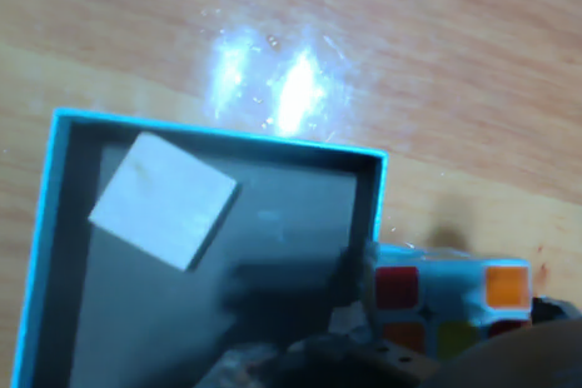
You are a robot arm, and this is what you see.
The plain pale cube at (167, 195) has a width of 4.9 centimeters.
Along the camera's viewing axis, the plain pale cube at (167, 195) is 26.0 centimeters out.
